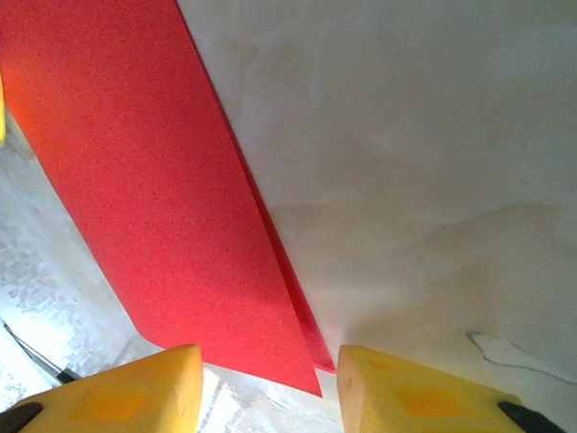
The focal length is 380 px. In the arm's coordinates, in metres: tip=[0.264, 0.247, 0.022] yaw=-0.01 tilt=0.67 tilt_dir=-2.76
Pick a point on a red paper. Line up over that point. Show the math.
Red paper: at (112, 100)
Going straight down, the gripper lands at: (297, 329)
Offset right in the image ≈ -0.057 m
Offset up in the image ≈ 0.050 m
Image right, in the arm's axes = (cos(yaw), sin(yaw)) = (cos(-0.01), sin(-0.01)) = (1.000, -0.010)
Image up, in the arm's axes = (-sin(yaw), cos(yaw)) = (0.010, 1.000)
Move = offset right * image right + offset up * image up = -0.057 * (1.000, -0.010) + 0.050 * (0.010, 1.000) = (-0.057, 0.051) m
New position = tip + move = (0.264, 0.247) + (-0.057, 0.051) = (0.207, 0.298) m
Length of the move = sqrt((-0.057)^2 + 0.051^2) = 0.076 m
Lined up already (within 0.02 m)? 0.076 >= 0.02, so no
